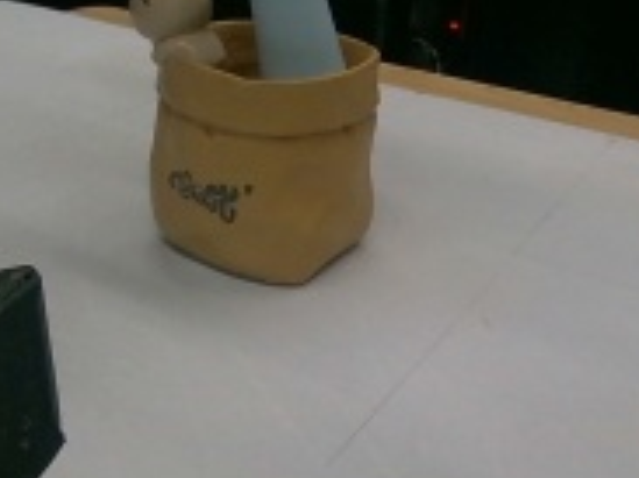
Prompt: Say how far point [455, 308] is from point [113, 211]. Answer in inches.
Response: 6.0 inches.

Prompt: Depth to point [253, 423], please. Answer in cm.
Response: 21.2 centimetres.

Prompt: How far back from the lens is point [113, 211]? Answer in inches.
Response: 12.8 inches.

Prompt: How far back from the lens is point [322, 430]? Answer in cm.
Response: 21.0 centimetres.

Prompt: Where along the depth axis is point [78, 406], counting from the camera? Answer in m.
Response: 0.219 metres.

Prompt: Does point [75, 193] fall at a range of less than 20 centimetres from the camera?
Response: No.

